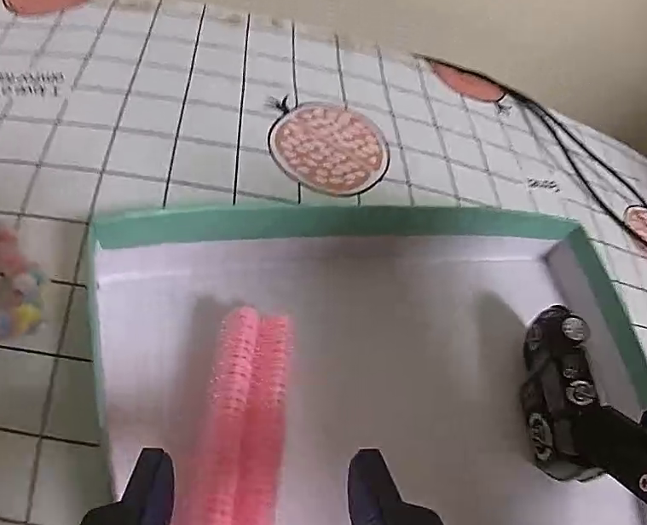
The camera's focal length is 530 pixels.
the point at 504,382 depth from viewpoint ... 20.9cm.
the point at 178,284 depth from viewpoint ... 18.3cm.
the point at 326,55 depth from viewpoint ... 31.1cm.
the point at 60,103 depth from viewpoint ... 22.3cm.
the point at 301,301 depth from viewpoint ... 19.6cm.
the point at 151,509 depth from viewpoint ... 8.5cm.
